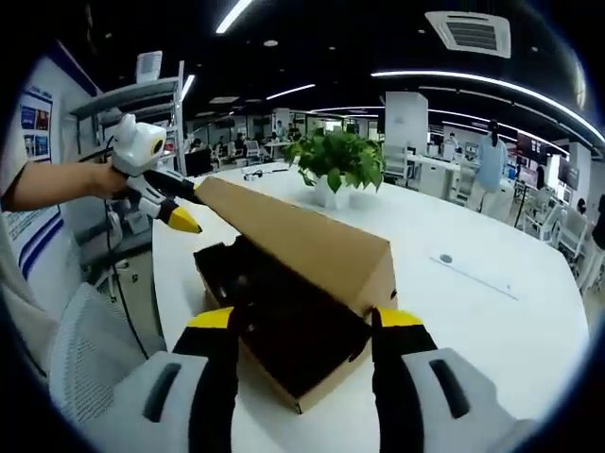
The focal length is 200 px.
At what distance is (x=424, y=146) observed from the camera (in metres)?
4.452

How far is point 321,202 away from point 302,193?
0.574 ft

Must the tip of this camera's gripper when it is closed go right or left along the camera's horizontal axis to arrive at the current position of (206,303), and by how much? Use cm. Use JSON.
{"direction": "left", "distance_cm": 19.2}

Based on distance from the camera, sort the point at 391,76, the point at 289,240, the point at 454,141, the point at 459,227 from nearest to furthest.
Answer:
the point at 289,240 < the point at 459,227 < the point at 391,76 < the point at 454,141

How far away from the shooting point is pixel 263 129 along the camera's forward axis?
611.4cm

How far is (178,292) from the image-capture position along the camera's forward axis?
1.104 feet

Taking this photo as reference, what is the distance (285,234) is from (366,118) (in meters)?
6.589

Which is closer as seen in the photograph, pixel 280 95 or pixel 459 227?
pixel 459 227

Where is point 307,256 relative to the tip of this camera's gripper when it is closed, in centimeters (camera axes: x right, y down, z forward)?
(-0.9, -3.4, -0.3)

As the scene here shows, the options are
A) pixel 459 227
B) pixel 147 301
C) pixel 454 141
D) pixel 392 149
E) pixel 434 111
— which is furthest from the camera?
pixel 434 111

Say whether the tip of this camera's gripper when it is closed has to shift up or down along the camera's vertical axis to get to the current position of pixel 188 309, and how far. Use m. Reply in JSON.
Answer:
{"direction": "down", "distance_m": 0.106}

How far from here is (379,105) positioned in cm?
495.4

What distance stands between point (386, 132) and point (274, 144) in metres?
3.334

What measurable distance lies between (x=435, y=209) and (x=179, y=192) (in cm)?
90.5

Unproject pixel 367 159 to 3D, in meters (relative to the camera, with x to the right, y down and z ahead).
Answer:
(0.204, -0.201, 0.593)

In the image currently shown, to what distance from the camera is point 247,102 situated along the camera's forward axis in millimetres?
5550

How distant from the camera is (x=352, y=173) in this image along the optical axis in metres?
0.627

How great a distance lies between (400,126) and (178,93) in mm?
5304

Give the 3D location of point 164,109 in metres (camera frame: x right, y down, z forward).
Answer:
(-2.267, -1.865, 2.266)

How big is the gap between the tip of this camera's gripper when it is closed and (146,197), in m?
0.236

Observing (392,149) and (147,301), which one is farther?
(392,149)

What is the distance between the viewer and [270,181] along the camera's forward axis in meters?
1.134

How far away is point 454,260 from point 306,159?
55.1 cm

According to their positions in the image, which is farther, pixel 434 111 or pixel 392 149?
pixel 434 111

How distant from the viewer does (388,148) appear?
3056 mm

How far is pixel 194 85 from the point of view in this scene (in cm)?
356.0

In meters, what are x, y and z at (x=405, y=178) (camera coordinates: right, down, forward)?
(1.676, -0.727, 2.935)
